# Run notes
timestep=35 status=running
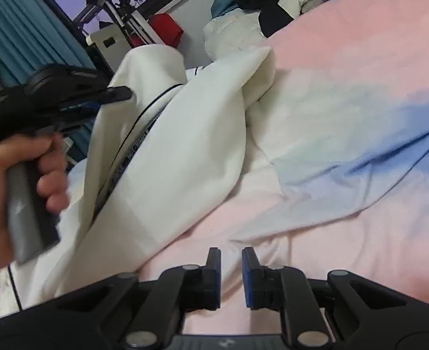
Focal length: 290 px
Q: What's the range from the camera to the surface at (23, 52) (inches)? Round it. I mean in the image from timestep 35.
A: around 67 inches
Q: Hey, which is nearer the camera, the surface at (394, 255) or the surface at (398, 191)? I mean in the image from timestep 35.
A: the surface at (394, 255)
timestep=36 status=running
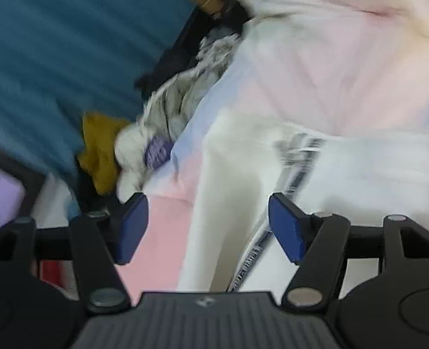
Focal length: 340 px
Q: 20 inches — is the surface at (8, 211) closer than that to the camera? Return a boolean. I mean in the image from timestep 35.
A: true
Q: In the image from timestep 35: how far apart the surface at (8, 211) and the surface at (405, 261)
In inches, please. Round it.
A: around 11 inches
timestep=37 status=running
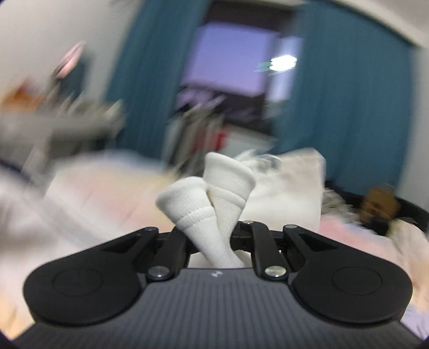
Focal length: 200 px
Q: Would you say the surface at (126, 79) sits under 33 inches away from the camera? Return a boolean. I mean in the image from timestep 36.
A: false
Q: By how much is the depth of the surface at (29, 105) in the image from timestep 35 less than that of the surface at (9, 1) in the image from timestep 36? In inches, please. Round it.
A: 39 inches
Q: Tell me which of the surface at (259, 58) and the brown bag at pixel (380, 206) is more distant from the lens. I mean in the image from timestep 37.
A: the surface at (259, 58)
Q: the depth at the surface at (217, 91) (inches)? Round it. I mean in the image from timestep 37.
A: around 77 inches
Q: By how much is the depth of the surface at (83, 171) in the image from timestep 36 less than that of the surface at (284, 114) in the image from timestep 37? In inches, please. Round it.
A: 11 inches
